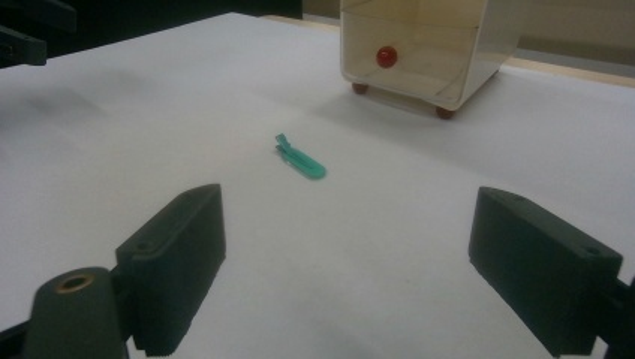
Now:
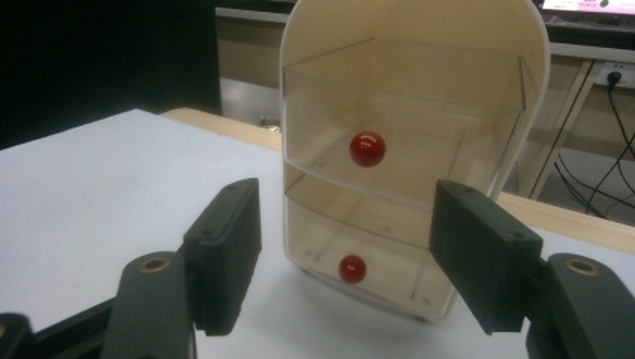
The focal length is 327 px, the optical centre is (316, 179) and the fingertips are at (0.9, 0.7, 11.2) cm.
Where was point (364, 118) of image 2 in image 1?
out of view
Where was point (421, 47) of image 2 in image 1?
out of view
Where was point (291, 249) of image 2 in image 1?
[346, 67]
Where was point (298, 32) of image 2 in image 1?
out of view
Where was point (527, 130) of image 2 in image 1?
out of view
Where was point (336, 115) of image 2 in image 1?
out of view
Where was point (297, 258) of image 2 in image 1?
[350, 73]
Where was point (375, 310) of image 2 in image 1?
[408, 113]
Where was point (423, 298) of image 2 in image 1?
[446, 97]
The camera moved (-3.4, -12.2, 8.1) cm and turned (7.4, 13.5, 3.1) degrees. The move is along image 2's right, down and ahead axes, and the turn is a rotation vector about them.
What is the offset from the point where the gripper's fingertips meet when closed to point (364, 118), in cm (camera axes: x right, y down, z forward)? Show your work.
Same point in image 1: out of view, so can't triangulate
Estimated depth ≈ 31.3 cm
Right of the camera = (x − centre x) × depth ÷ focal length = (364 − 316) × 31.3 ÷ 327 = 4.6 cm
Down from the camera = (y − centre y) × depth ÷ focal length = (118 − 179) × 31.3 ÷ 327 = -5.8 cm
Offset = (right, down, depth) − fingertips = (4.6, -5.8, 31.3) − (0.9, 0.7, 11.2) = (3.7, -6.5, 20.1) cm
Between the fingers? no
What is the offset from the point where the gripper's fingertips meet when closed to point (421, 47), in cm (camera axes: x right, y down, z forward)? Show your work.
Same point in image 1: out of view, so can't triangulate
Estimated depth ≈ 27.5 cm
Right of the camera = (x − centre x) × depth ÷ focal length = (421 − 316) × 27.5 ÷ 327 = 8.8 cm
Down from the camera = (y − centre y) × depth ÷ focal length = (47 − 179) × 27.5 ÷ 327 = -11.1 cm
Offset = (right, down, depth) − fingertips = (8.8, -11.1, 27.5) − (0.9, 0.7, 11.2) = (7.9, -11.8, 16.3) cm
Between the fingers? no
